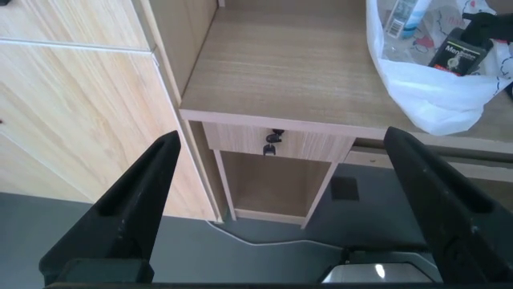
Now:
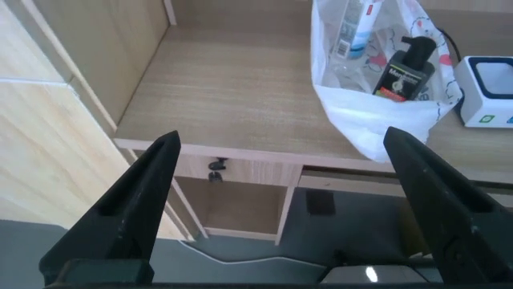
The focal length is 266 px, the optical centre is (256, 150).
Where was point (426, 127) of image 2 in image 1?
[481, 102]
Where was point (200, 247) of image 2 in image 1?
[228, 229]
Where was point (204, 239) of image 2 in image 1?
[232, 221]
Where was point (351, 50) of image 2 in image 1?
[404, 29]
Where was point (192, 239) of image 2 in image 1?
[221, 221]
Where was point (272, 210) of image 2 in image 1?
[301, 194]
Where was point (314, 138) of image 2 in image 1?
[369, 112]
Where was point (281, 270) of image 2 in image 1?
[308, 252]
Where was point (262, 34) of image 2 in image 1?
[308, 17]
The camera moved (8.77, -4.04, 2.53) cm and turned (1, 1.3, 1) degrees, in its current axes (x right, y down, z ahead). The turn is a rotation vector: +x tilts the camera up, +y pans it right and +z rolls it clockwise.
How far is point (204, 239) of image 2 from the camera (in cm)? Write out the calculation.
Same point in image 1: (232, 221)
Lens distortion: small
Corrected for the turn = (232, 221) rotated by (-1, -1.3, -1) degrees = (227, 227)
Disparity in x = 227 - 204 = 23 px
Pixels from centre = 227 - 256 = -29 px
Depth = (focal length * move right - pixels from centre * move ahead) / disparity = (266 * 8.77 - (-29) * 2.53) / 23 = (2332.82 - (-73.37)) / 23 = 2406.19 / 23 = 104.6 cm
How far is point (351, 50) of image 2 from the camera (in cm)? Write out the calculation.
Same point in image 1: (404, 29)
Lens distortion: small
Corrected for the turn = (404, 29) rotated by (-1, -1.3, -1) degrees = (393, 34)
Disparity in x = 393 - 351 = 42 px
Pixels from centre = 393 - 256 = 137 px
Depth = (focal length * move right - pixels from centre * move ahead) / disparity = (266 * 8.77 - 137 * 2.53) / 42 = (2332.82 - 346.61) / 42 = 1986.21 / 42 = 47.3 cm
